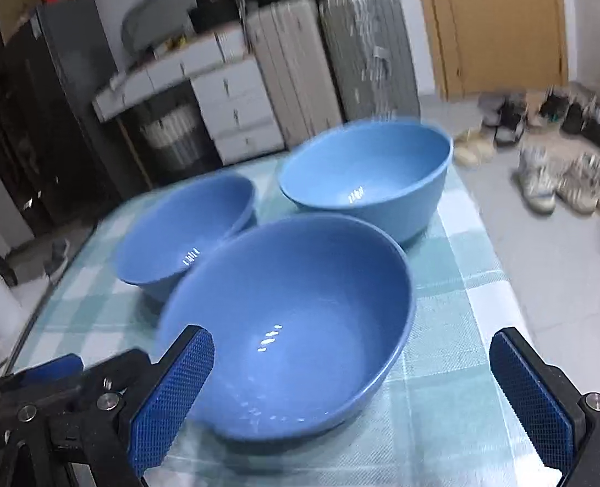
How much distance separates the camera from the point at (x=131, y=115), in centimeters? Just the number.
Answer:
171.0
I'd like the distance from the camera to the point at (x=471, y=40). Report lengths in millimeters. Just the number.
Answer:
1468
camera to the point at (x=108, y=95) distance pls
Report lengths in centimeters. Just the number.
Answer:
144.3
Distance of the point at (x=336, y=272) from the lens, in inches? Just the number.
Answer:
10.0
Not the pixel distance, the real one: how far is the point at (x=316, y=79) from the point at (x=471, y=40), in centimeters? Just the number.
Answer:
98.9
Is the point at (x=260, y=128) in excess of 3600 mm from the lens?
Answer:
no
